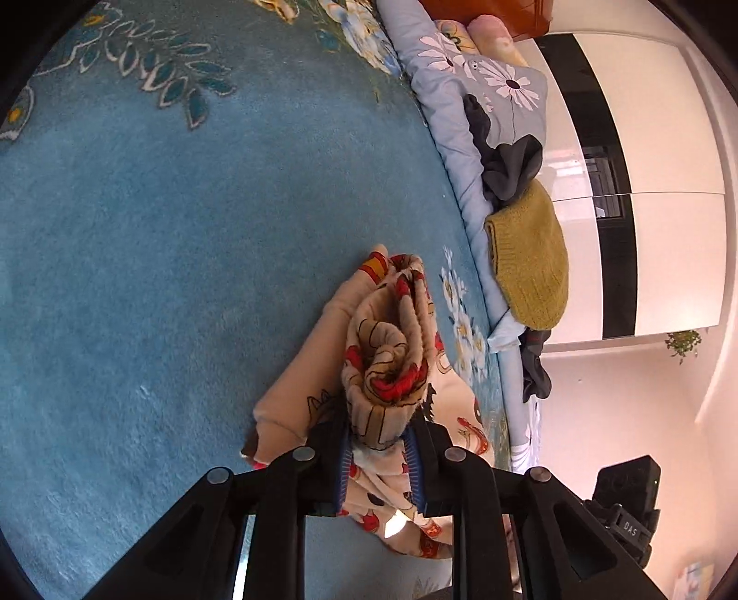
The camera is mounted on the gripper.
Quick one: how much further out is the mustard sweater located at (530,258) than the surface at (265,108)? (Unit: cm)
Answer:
30.1 cm
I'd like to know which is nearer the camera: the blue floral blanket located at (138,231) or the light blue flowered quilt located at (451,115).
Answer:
the blue floral blanket
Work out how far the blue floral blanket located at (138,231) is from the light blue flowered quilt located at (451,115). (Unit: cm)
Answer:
45.7 cm
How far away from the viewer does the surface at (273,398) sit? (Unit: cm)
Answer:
11.2 cm
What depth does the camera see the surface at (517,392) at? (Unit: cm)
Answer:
57.8 cm
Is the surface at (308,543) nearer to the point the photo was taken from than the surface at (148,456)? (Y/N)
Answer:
N
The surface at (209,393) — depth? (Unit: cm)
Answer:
9.5 cm
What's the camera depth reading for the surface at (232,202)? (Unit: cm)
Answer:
10.9 cm
